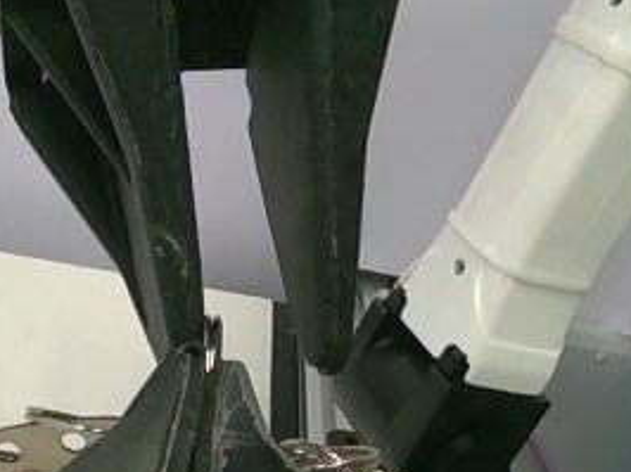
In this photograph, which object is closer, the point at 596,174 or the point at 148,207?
the point at 148,207

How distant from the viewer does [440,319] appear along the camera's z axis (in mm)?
398

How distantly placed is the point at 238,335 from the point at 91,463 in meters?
0.559

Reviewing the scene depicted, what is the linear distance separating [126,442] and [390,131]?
2.026 ft

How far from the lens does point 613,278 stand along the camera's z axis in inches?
29.40

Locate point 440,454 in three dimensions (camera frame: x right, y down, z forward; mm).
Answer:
(52, 93, 400)

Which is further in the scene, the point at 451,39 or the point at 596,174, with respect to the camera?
the point at 451,39

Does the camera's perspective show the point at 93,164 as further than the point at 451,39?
No

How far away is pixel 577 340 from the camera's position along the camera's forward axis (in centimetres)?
75.1

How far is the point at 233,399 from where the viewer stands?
0.120 meters

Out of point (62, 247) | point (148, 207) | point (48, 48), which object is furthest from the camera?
point (62, 247)

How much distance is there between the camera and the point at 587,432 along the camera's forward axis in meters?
0.645

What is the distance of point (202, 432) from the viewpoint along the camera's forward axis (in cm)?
10.6

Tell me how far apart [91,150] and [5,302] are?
0.468 metres

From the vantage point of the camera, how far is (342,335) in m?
0.166

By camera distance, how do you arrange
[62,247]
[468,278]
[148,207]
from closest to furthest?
1. [148,207]
2. [468,278]
3. [62,247]

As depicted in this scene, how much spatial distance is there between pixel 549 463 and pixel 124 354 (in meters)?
0.282

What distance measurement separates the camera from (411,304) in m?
0.412

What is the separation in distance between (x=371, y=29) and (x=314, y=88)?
0.044 feet

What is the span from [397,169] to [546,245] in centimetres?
34.8

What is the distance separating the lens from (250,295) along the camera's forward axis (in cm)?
76.2

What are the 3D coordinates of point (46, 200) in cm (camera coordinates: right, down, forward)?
(-21.1, -2.8, 71.7)

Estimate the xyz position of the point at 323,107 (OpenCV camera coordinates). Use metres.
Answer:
(0.001, -0.021, 0.157)
